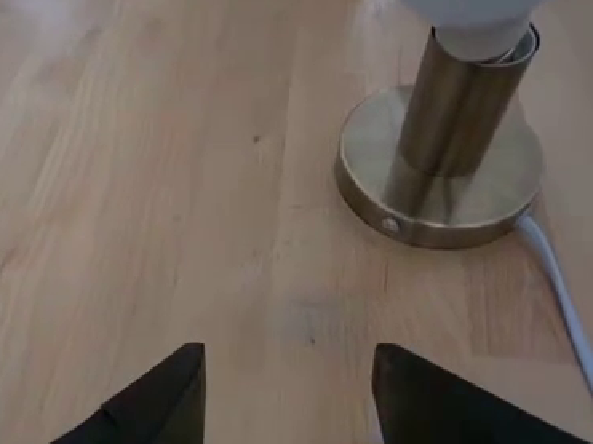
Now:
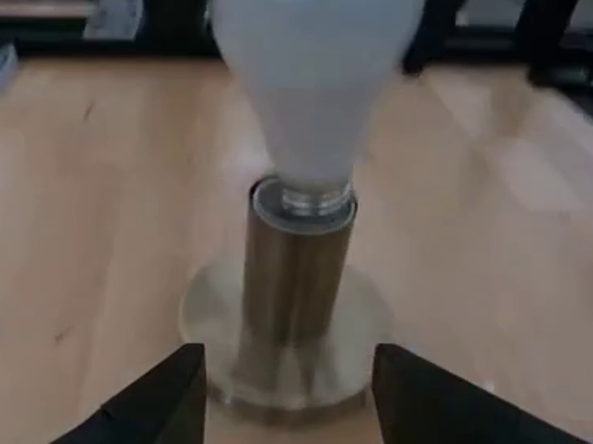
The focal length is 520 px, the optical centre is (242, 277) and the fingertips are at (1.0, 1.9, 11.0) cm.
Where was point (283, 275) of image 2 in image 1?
[448, 113]
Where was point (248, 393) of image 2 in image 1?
[396, 216]
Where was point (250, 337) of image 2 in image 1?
[402, 166]
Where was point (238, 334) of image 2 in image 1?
[392, 162]
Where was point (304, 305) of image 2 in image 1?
[461, 144]
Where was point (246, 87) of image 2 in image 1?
out of view
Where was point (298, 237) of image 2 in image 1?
[473, 70]
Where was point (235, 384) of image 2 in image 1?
[389, 205]
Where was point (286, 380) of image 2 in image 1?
[431, 208]
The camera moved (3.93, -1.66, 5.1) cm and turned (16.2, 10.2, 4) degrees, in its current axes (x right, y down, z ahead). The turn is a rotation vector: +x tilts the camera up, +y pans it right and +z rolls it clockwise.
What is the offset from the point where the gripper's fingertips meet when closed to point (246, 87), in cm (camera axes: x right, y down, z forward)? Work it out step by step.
Same point in image 1: out of view, so can't triangulate
Depth by eye ≈ 15.2 cm
Right of the camera = (x - centre x) · depth / focal length = (246 - 242) · 15.2 / 520 = 0.1 cm
Down from the camera = (y - centre y) · depth / focal length = (87 - 277) · 15.2 / 520 = -5.6 cm
Offset = (right, down, depth) - fingertips = (0.1, -5.6, 15.2) - (1.0, 1.9, 11.0) = (-0.9, -7.5, 4.2) cm
Between the fingers? no
